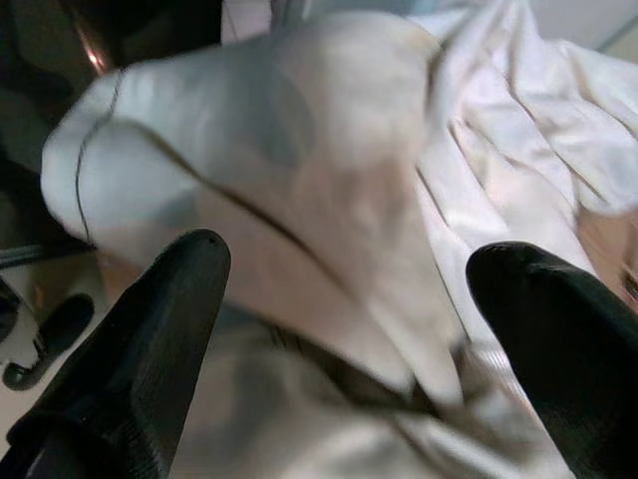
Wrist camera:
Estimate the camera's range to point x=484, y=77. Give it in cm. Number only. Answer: 20.6
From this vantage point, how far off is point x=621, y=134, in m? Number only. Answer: 0.219
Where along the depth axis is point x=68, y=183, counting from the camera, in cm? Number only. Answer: 13.8
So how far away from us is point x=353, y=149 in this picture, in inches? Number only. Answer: 6.8
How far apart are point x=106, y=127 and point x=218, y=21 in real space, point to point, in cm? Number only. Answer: 37.5
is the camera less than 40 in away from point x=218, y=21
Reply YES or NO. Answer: YES.
